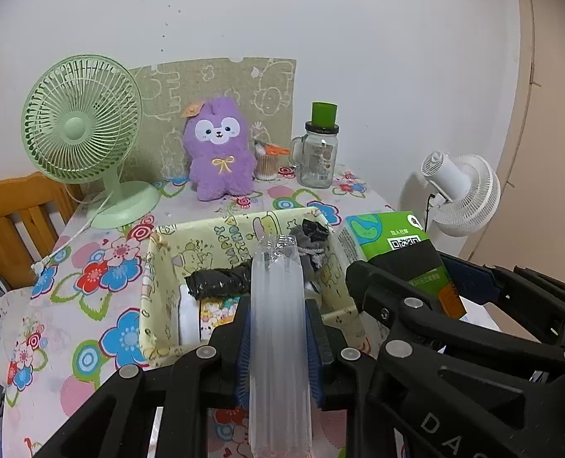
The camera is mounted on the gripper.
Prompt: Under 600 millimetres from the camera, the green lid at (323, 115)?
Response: yes

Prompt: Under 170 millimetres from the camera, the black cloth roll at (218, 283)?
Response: no

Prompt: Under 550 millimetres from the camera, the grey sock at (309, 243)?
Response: yes

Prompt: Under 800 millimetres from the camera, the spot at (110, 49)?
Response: yes

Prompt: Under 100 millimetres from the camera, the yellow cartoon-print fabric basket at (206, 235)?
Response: no

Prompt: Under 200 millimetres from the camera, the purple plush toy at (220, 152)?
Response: no

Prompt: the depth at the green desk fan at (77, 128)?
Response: 255 millimetres

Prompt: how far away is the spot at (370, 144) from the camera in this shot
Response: 695 millimetres

